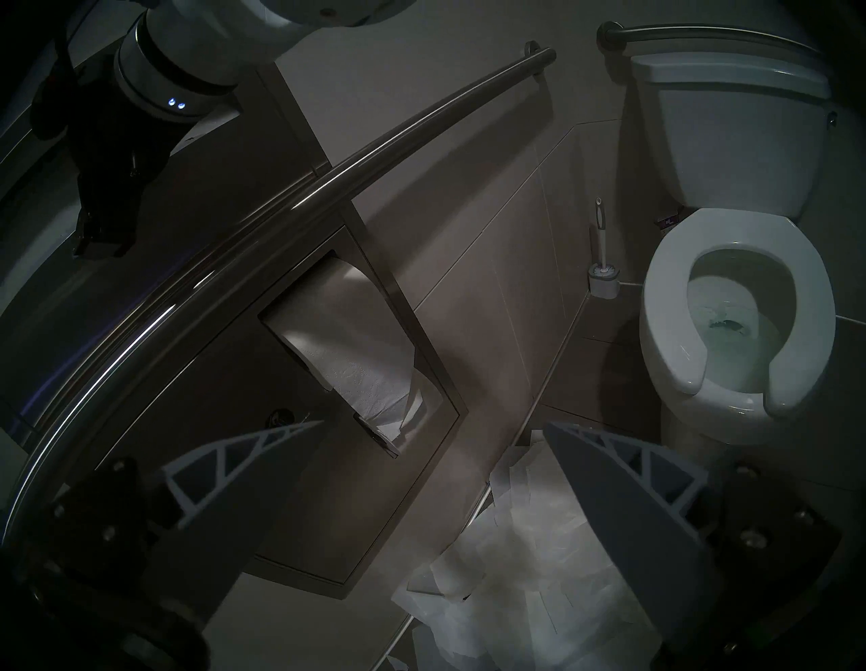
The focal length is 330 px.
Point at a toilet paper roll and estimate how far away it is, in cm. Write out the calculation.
Location: (346, 355)
Edges: (325, 387), (396, 318)
Apparent size = sqrt((396 - 325)^2 + (387 - 318)^2) = 99 px
Actual size ≈ 12.5 cm
Distance from the camera = focal length * actual size / apparent size = 330 * 12.5 / 99 = 41.7 cm
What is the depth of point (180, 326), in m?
0.244
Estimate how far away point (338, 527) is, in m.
0.502
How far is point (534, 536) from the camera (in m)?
0.719
